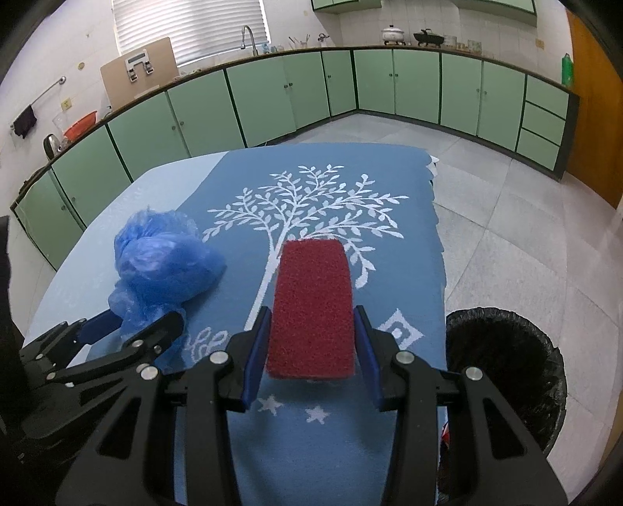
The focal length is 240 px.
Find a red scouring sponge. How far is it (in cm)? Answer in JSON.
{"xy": [312, 308], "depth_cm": 11.5}
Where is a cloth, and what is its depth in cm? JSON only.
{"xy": [312, 459], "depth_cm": 8.7}
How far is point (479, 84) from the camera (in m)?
1.09
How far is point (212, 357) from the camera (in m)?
0.07
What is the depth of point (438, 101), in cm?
147.5
